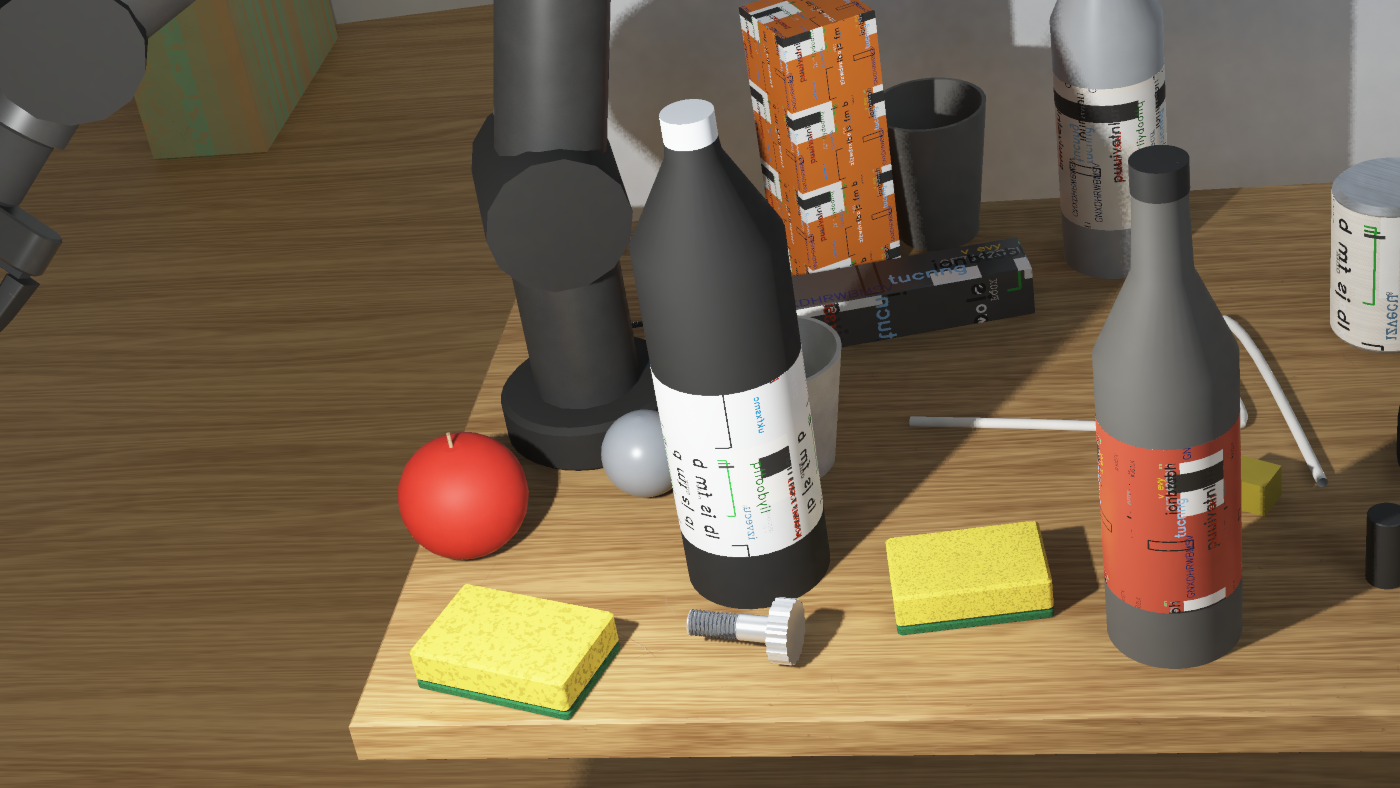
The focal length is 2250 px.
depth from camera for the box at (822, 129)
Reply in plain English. The box at (822, 129) sits 5.2 feet from the camera.
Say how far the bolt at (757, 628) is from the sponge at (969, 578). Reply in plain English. Measured point to point, the bolt at (757, 628) and the sponge at (969, 578) are 0.4 feet apart.
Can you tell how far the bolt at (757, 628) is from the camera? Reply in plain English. Seen from the camera, the bolt at (757, 628) lies at a depth of 4.3 feet.
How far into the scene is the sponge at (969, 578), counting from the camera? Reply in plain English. In this image, the depth of the sponge at (969, 578) is roughly 4.3 feet.
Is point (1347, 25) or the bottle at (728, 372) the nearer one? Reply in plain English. Looking at point (1347, 25) and the bottle at (728, 372), the camera sits closer to the bottle at (728, 372).
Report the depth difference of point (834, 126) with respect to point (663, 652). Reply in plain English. Subtracting the depth of point (663, 652) from that of point (834, 126) gives 0.8 feet.
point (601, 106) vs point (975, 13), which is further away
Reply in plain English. For point (601, 106) versus point (975, 13), the deeper object is point (975, 13).
